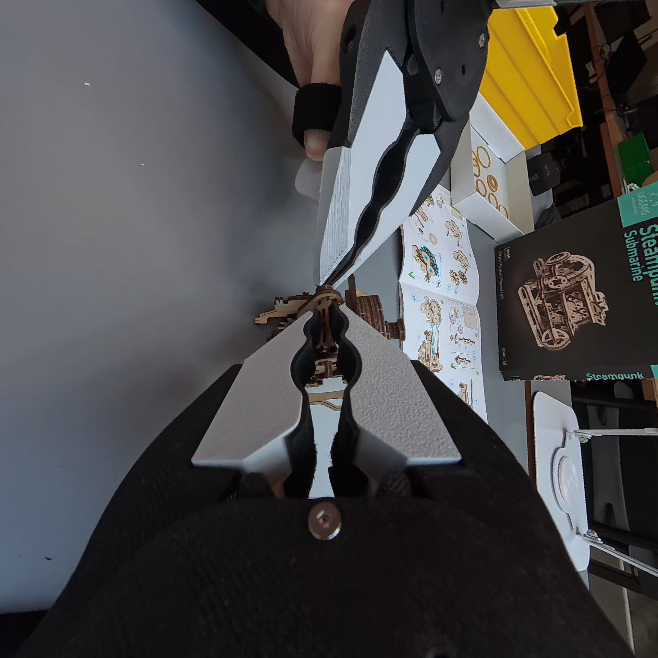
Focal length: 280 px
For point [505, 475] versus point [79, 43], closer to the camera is point [505, 475].
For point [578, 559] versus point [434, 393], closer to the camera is point [434, 393].
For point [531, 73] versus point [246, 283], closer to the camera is point [246, 283].
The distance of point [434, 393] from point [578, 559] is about 21 inches.
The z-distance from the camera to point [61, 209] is 5 inches.
